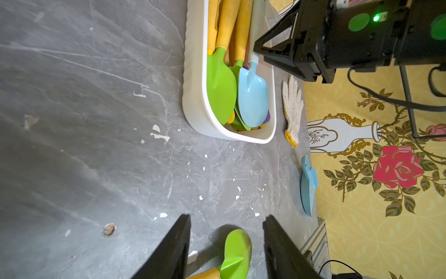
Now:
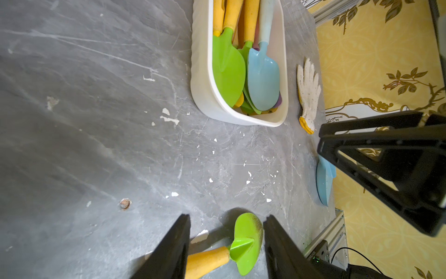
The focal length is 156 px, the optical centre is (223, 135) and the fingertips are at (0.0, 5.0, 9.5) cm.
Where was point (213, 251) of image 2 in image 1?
[203, 273]
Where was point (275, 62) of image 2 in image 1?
[263, 80]
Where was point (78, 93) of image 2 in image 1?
[61, 111]
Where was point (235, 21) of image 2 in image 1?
[227, 41]
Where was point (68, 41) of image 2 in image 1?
[53, 55]
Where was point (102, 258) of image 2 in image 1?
out of view
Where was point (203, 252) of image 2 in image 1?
[193, 275]
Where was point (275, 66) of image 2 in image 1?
[264, 85]
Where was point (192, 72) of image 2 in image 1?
[184, 88]
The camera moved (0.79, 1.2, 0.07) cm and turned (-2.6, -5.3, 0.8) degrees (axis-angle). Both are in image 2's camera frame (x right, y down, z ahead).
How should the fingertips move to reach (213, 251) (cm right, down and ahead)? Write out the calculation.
Same point in image 1: (203, 273)
Lens distortion: small
Corrected for the turn = (203, 273) rotated by (2.6, 5.3, -0.8) degrees = (220, 260)
Disparity in y = 260 - 251 = 9 px, too small to triangulate
Depth: about 19.0 cm
Right of the camera: about -1.2 cm
Down from the camera: about 13.3 cm
From the fingertips = (right, down, depth) - fingertips = (-1.2, 13.3, 19.0) - (0.0, 5.0, 9.5) = (-1.2, 8.3, 9.5) cm
If I closed now, would that point be between the fingertips? no
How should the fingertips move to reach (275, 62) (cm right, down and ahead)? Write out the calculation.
Same point in image 1: (263, 80)
Lens distortion: small
Corrected for the turn = (263, 80) rotated by (2.6, 5.3, -0.8) degrees = (279, 69)
Disparity in y = 69 - 62 = 7 px, too small to triangulate
Depth: about 26.5 cm
Right of the camera: about 8.8 cm
Down from the camera: about -11.6 cm
From the fingertips = (right, down, depth) - fingertips = (8.8, -11.6, 26.5) - (0.0, 5.0, 9.5) = (8.8, -16.6, 17.0) cm
If I closed now, would that point be between the fingertips? no
